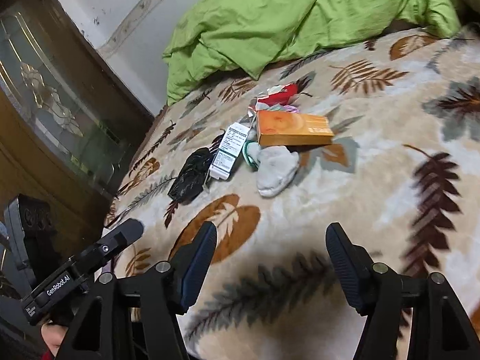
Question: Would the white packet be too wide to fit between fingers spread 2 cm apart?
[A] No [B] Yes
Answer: B

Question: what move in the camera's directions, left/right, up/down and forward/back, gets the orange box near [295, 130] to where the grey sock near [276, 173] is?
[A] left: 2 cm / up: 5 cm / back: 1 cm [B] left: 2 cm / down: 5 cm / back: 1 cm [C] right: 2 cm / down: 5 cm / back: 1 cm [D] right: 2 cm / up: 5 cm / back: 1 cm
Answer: B

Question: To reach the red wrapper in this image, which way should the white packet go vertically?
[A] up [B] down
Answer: A

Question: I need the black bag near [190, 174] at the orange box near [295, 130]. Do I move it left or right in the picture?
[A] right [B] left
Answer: A

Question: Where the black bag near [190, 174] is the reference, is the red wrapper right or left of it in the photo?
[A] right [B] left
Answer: A

